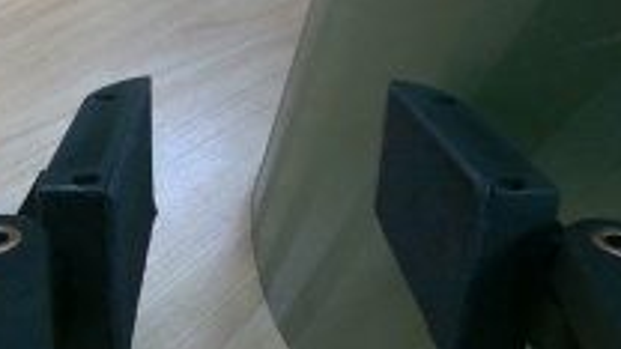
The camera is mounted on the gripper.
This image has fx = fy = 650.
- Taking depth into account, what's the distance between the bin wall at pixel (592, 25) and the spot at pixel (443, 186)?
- ~26 millimetres.
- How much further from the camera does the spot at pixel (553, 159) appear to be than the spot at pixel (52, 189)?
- ~25 millimetres.
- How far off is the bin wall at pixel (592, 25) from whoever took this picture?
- ~83 millimetres.
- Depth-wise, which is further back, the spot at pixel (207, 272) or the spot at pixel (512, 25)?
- The spot at pixel (207, 272).
